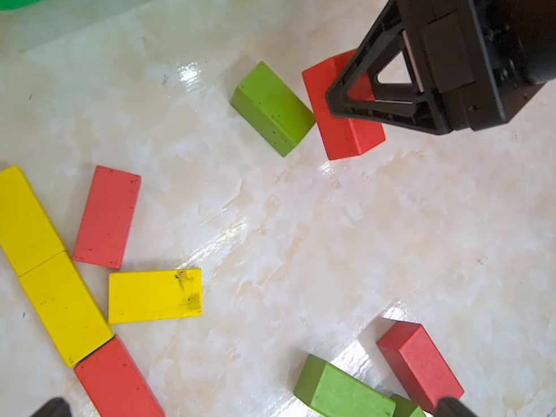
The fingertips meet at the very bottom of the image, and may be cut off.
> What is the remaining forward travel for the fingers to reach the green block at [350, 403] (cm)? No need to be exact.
11cm
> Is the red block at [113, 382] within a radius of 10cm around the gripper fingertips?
No
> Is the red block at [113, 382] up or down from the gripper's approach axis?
Down
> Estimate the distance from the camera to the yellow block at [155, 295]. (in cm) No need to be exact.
25cm
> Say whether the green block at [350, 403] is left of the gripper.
No
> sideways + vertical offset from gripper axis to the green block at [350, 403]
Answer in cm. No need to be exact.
Right 6cm and down 14cm
